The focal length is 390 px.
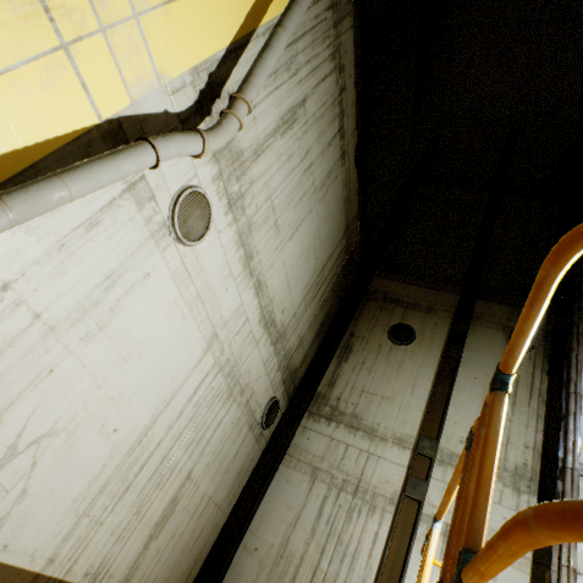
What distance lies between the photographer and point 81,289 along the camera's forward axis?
13.8 ft

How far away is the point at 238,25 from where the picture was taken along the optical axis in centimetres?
555

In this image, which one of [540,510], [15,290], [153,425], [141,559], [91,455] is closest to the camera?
[540,510]

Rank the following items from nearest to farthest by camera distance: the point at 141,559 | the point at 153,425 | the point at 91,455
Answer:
the point at 91,455
the point at 153,425
the point at 141,559

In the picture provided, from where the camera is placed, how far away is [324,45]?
7.85 meters

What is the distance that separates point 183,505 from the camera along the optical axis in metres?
6.92

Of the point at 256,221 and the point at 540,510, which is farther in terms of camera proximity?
the point at 256,221

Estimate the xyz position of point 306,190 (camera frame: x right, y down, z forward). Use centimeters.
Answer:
(33, -216, 854)

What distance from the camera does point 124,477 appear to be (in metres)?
5.39

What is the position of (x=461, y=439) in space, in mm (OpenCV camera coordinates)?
(4159, 3636, 9280)

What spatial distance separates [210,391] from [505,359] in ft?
18.9

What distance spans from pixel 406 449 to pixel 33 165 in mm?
9150

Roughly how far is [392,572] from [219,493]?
12.7 feet

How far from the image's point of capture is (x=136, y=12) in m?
4.15

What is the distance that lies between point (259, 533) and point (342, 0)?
11.4m

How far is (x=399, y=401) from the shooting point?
33.6ft

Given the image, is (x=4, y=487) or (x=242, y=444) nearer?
(x=4, y=487)

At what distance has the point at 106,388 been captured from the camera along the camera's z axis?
4799 millimetres

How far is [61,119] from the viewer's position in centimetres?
370

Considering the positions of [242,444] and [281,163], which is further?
[242,444]

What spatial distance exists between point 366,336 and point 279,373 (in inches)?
143

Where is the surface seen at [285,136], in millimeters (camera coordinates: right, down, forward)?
(-100, -2800, 7280)

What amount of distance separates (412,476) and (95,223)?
819 centimetres
